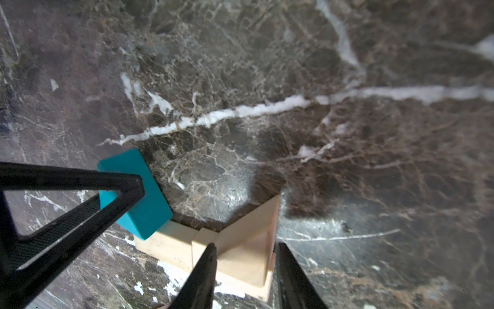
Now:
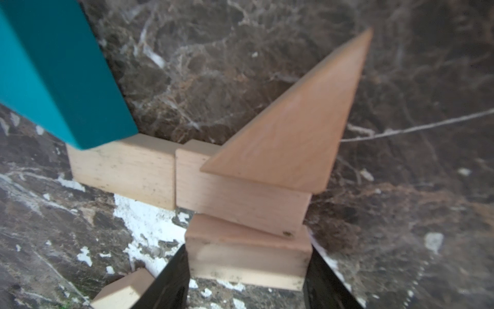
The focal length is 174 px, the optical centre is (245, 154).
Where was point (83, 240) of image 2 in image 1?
[138, 277]
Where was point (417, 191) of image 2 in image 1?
[349, 276]
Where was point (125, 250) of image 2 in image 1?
[164, 287]
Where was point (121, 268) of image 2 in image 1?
[162, 299]
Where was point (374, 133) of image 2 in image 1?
[310, 237]
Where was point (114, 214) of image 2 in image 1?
[157, 264]
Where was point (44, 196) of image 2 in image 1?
[116, 247]
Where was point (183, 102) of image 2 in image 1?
[196, 207]
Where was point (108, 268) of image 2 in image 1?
[154, 298]
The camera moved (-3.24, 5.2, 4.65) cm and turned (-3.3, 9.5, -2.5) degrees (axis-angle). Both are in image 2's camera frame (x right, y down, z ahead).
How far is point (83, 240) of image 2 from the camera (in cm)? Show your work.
Match in image 1: (138, 277)
Lens distortion: small, but non-square pixels can throw off triangulation
Depth ≈ 13.9 cm
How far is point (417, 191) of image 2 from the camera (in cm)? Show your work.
Match in image 1: (349, 276)
Lens distortion: small, but non-square pixels can throw off triangulation
Depth ≈ 7.6 cm
